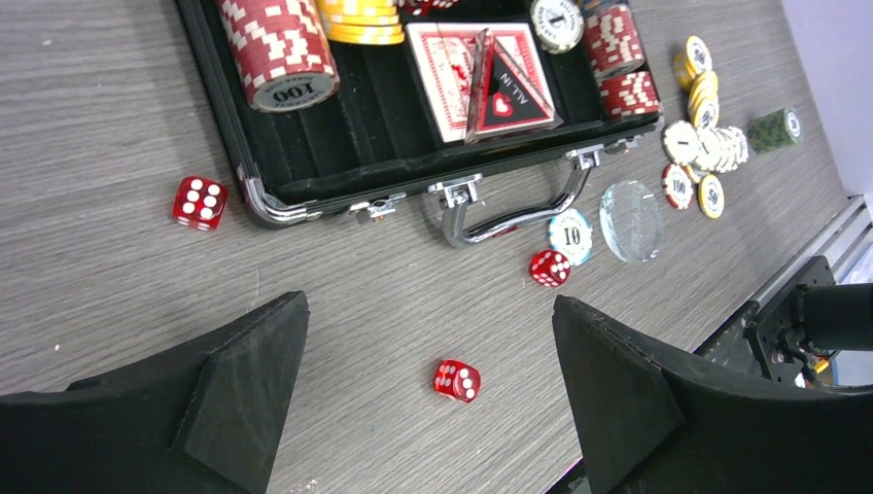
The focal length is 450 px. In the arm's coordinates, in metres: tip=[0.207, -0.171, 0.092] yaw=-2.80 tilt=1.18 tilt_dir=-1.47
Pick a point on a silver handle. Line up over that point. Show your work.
Silver handle: pixel (459, 189)
Going straight down, the gripper lands at: (346, 319)
Error right in the image ≈ 0.043 m
Error up in the image ≈ 0.063 m
Image right, in the arm's axes = (cos(yaw), sin(yaw)) = (cos(-2.80), sin(-2.80)) = (-0.942, -0.335)
Image up, in the arm's axes = (-sin(yaw), cos(yaw)) = (0.335, -0.942)
Move = error right * image right + error up * image up = 0.043 * (-0.942, -0.335) + 0.063 * (0.335, -0.942) = (-0.019, -0.074) m
New position = tip + move = (0.207, -0.171) + (-0.019, -0.074) = (0.188, -0.245) m
Length of the move = sqrt((-0.019)^2 + (-0.074)^2) = 0.076 m
Lined up before the move (within 0.02 m)? 0.076 >= 0.02, so no
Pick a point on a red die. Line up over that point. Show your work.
Red die: pixel (201, 196)
Going straight down, the gripper lands at: (346, 319)
Error right in the image ≈ -0.069 m
Error up in the image ≈ 0.044 m
Image right, in the arm's axes = (cos(yaw), sin(yaw)) = (cos(-2.80), sin(-2.80)) = (-0.942, -0.335)
Image up, in the arm's axes = (-sin(yaw), cos(yaw)) = (0.335, -0.942)
Move = error right * image right + error up * image up = -0.069 * (-0.942, -0.335) + 0.044 * (0.335, -0.942) = (0.080, -0.018) m
New position = tip + move = (0.207, -0.171) + (0.080, -0.018) = (0.287, -0.189) m
Length of the move = sqrt(0.080^2 + (-0.018)^2) = 0.082 m
Lined up before the move (within 0.02 m)? 0.082 >= 0.02, so no
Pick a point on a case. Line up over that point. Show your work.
Case: pixel (338, 156)
Going straight down, the gripper lands at: (346, 319)
Error right in the image ≈ -0.013 m
Error up in the image ≈ 0.076 m
Image right, in the arm's axes = (cos(yaw), sin(yaw)) = (cos(-2.80), sin(-2.80)) = (-0.942, -0.335)
Image up, in the arm's axes = (-sin(yaw), cos(yaw)) = (0.335, -0.942)
Move = error right * image right + error up * image up = -0.013 * (-0.942, -0.335) + 0.076 * (0.335, -0.942) = (0.038, -0.067) m
New position = tip + move = (0.207, -0.171) + (0.038, -0.067) = (0.245, -0.238) m
Length of the move = sqrt(0.038^2 + (-0.067)^2) = 0.077 m
Lined up before the move (within 0.02 m)? 0.077 >= 0.02, so no
